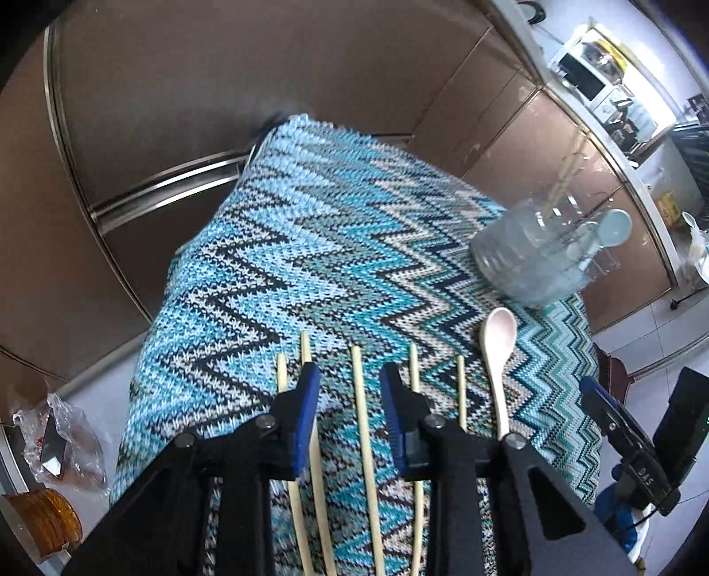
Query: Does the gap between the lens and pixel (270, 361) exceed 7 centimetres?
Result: yes
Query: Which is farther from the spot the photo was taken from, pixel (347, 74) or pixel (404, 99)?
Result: pixel (404, 99)
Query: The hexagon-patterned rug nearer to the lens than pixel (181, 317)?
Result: not visible
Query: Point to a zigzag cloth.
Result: (310, 248)
